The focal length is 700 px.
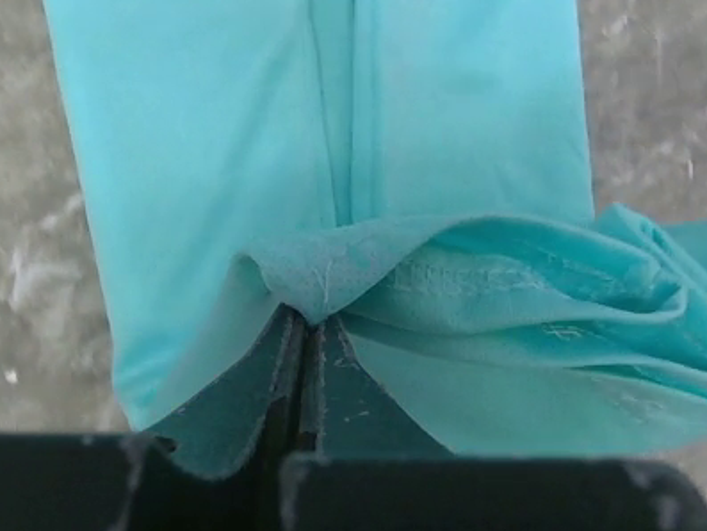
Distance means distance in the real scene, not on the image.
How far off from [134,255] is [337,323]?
0.146 m

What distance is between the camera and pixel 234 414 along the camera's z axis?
8.7cm

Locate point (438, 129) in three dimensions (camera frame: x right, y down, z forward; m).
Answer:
(0.036, -0.058, 0.296)

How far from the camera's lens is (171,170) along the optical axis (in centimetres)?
25.7

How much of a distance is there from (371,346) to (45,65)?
16.4cm

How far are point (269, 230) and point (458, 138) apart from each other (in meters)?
0.093

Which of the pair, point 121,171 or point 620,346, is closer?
point 620,346

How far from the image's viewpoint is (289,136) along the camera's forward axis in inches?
10.78

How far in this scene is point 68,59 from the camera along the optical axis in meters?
0.241

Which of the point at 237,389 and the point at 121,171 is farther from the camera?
the point at 121,171

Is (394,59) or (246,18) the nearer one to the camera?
(246,18)

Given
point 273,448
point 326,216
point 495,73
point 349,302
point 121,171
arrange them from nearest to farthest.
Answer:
point 273,448 → point 349,302 → point 121,171 → point 326,216 → point 495,73

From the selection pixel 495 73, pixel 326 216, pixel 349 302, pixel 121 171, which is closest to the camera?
pixel 349 302

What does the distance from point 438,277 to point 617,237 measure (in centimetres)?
4.4

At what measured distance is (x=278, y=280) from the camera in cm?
13.4

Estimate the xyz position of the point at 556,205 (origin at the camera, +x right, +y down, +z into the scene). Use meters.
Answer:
(0.093, -0.027, 0.319)

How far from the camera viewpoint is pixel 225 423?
3.31 inches

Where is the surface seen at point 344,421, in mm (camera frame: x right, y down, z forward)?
(-1, 19, 85)

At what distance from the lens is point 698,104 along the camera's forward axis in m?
0.358

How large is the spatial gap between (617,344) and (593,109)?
20.8 centimetres

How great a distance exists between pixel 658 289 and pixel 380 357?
63 millimetres

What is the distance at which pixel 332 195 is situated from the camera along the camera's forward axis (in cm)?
28.0

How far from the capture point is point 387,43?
11.23 inches
